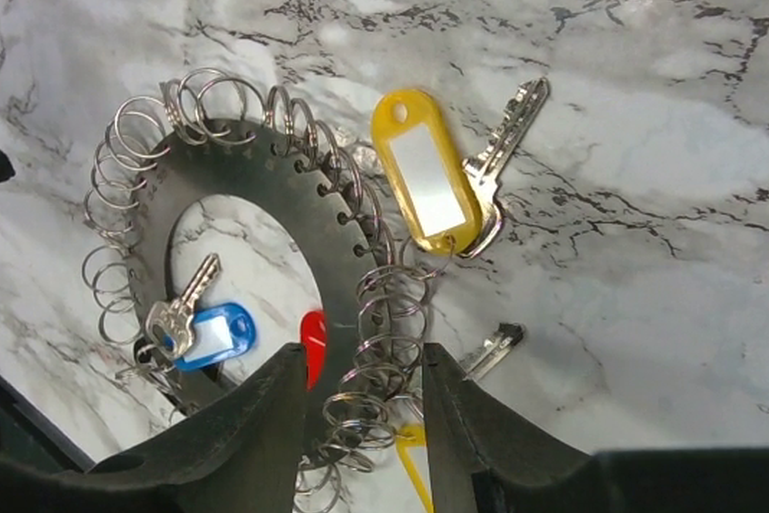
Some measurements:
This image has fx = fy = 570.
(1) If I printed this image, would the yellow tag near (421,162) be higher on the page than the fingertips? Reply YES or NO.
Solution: YES
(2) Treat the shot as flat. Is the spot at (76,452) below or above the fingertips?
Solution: below
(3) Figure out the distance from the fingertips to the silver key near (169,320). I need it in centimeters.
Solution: 12.8
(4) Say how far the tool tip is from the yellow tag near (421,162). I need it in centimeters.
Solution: 5.7
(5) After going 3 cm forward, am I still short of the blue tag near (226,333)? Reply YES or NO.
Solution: YES
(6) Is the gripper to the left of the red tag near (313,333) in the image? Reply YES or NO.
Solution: NO
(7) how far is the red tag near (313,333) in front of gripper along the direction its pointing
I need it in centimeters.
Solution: 3.7
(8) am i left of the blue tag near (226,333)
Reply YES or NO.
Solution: NO
